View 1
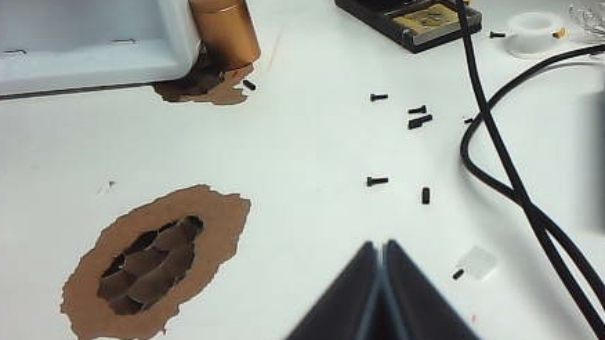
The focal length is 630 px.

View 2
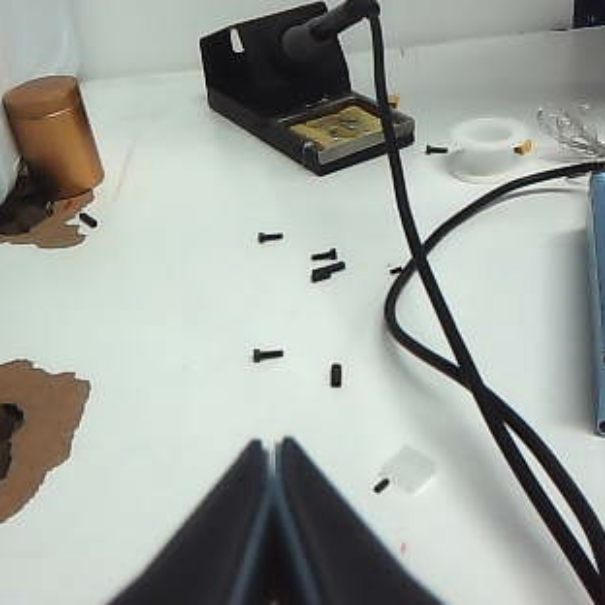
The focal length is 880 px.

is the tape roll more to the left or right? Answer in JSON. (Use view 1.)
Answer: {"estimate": "right"}
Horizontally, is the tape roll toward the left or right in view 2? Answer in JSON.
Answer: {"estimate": "right"}
